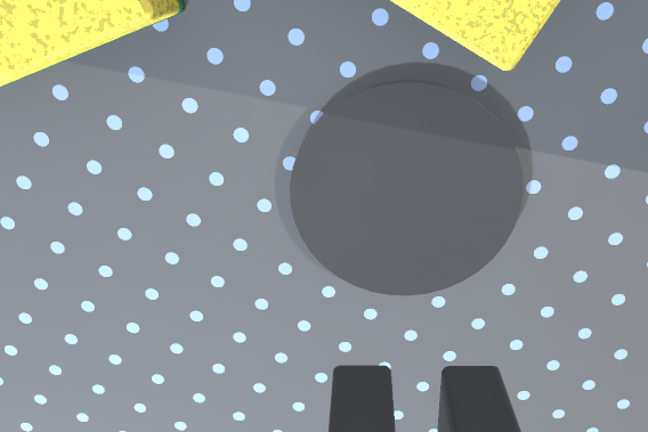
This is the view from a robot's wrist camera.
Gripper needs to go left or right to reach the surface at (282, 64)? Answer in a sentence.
To line up with the surface at (282, 64), the gripper must shift left.
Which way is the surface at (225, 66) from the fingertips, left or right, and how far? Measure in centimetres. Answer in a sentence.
Seen from the wrist camera, the surface at (225, 66) is offset from the fingertips by 6.1 centimetres to the left.
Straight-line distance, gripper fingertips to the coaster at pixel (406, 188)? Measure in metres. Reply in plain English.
Straight-line range from the fingertips to the coaster at pixel (406, 188): 0.118 metres.
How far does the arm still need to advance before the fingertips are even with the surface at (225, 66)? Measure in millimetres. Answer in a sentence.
The gripper's remaining advance to be level with the surface at (225, 66) is 121 millimetres.
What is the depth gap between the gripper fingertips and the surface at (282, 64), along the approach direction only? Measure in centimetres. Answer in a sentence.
Depth-wise, along the approach, the surface at (282, 64) lies in front of the fingers by 12.1 centimetres.
